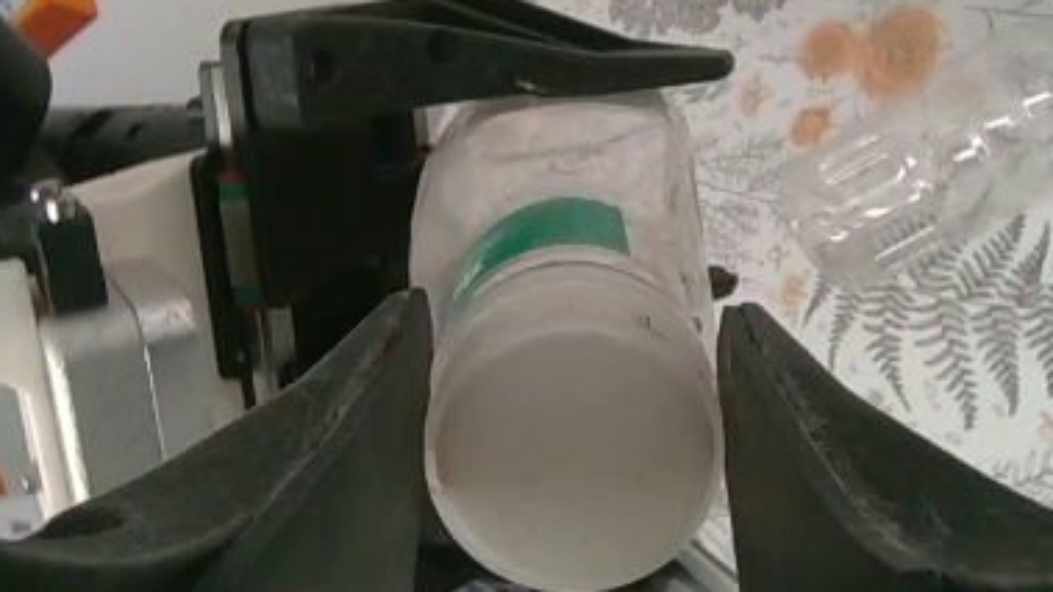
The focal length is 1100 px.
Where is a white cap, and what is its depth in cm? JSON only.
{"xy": [576, 418], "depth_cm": 13.7}
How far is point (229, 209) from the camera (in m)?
0.226
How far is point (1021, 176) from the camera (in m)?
0.447
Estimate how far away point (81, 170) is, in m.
0.269
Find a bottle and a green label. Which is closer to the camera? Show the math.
Bottle: pixel (1021, 115), depth: about 45.1 cm
Green label: pixel (565, 223), depth: about 17.6 cm
Depths: 17.6 < 45.1
Closer: green label
